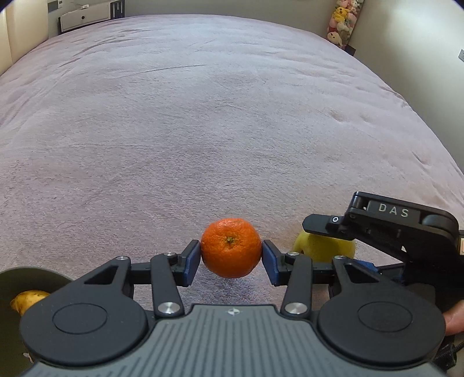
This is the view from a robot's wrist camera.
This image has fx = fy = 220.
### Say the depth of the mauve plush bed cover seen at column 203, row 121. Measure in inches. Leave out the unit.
12.6

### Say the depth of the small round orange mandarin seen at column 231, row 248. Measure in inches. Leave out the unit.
5.2

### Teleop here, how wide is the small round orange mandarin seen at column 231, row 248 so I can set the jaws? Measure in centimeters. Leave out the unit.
4.0

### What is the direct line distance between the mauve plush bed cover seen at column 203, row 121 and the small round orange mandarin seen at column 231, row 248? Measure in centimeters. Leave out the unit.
24.1

